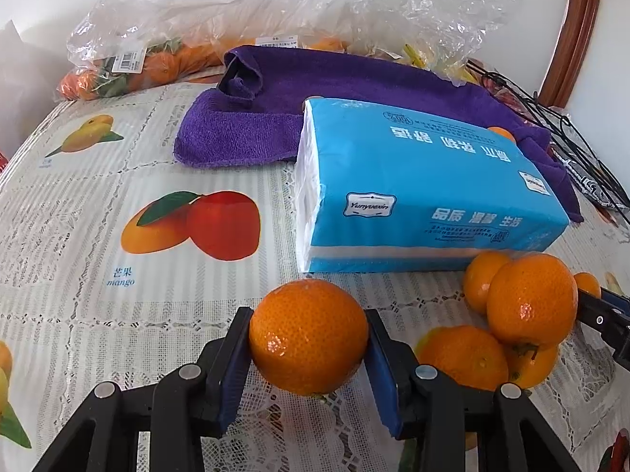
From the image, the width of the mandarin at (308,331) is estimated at 3.9 centimeters.
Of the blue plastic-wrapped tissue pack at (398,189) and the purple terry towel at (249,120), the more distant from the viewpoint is the purple terry towel.
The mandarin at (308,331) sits 8.7 centimeters from the camera.
